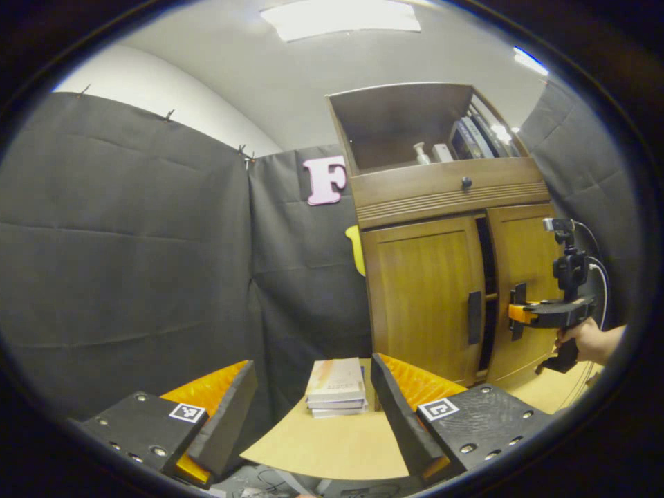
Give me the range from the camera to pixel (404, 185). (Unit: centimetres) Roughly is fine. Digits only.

36

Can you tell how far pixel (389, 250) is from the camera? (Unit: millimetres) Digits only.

375

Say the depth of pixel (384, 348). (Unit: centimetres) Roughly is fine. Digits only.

39

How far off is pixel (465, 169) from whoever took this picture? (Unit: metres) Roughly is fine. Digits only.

0.34

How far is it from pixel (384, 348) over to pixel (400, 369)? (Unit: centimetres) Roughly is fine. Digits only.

32

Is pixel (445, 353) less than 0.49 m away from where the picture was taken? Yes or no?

yes

